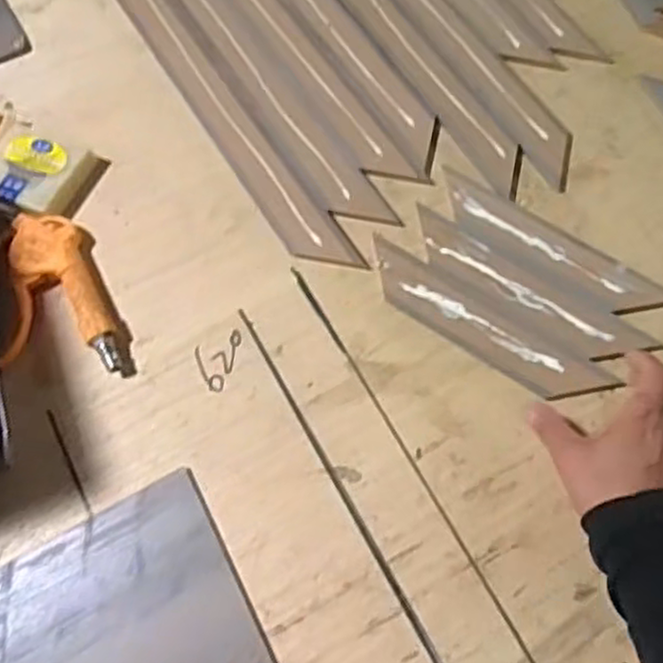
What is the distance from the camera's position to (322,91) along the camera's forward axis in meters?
0.64

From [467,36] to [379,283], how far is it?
0.900 feet

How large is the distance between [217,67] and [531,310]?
1.194ft

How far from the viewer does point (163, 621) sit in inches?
19.35

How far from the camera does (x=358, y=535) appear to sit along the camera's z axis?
501 millimetres

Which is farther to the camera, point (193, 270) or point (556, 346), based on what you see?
point (193, 270)

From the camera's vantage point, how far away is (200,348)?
566 mm

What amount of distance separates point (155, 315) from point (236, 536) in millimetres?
185

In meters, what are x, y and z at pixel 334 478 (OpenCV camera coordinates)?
(0.005, 0.103, 0.519)

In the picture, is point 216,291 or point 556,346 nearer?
point 556,346

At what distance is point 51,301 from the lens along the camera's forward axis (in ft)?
1.94

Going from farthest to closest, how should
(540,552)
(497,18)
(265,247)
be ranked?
(497,18) → (265,247) → (540,552)

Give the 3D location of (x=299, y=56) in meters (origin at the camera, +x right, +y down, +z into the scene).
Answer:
(-0.028, -0.257, 0.657)

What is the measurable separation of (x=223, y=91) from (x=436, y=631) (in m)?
0.48

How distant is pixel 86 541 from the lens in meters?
0.52

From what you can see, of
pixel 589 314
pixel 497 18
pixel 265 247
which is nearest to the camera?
pixel 589 314

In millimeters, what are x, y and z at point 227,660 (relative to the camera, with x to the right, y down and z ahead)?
(-62, 205, 478)

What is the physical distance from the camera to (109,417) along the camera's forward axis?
55.1 centimetres

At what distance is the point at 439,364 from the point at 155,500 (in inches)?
8.65

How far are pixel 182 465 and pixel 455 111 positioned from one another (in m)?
0.37

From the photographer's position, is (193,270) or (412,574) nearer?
(412,574)

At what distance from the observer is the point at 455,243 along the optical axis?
572 mm

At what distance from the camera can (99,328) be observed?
56.2cm
